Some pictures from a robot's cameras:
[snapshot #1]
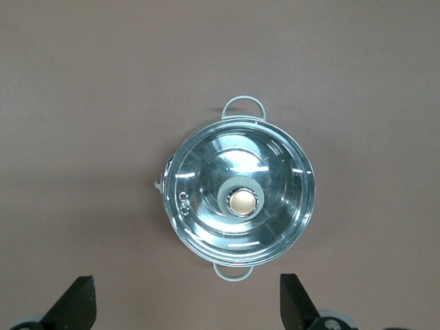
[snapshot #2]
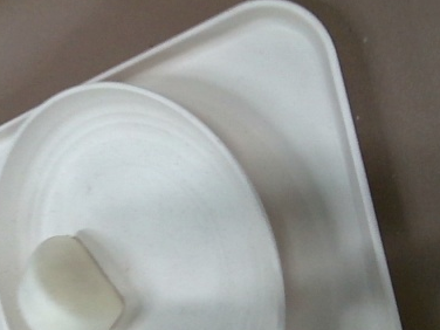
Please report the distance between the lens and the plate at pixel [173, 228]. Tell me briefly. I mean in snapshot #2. Its depth is about 235 mm.
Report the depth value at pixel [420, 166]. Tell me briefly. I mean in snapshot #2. It's roughly 181 mm from the lens.
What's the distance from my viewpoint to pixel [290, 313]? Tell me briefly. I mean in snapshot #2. Roughly 207 mm from the viewpoint.
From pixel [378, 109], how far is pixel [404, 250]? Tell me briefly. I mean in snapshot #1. Roughly 296 mm in a straight line.
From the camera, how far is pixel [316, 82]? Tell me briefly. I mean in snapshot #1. 611 mm or so.
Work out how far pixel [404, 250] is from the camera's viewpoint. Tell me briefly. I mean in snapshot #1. Looks like 655 mm.
